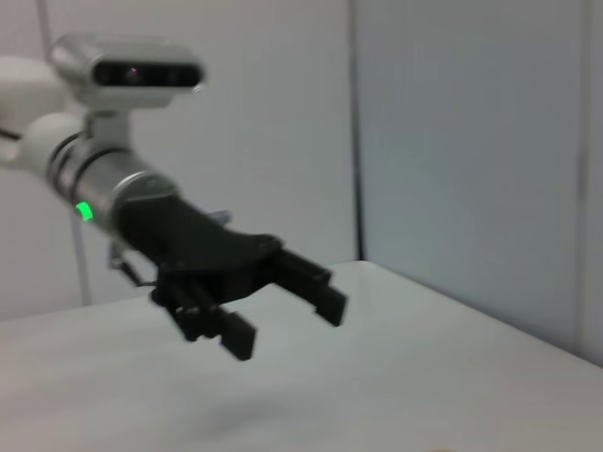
Estimate, in the real 3D scene, the distance from the point at column 164, row 151 to the point at column 252, row 70.
approximately 15.8cm
Please verify whether the lens is less than 30cm from the point at column 341, row 404.
no
What distance is the point at column 164, row 151 from the camera at?
approximately 86.5cm
What's the camera's distance to the point at column 543, row 41?
approximately 64.6cm
quick check: the point at column 252, row 70 or the point at column 391, row 341 closer to cam?
the point at column 391, row 341
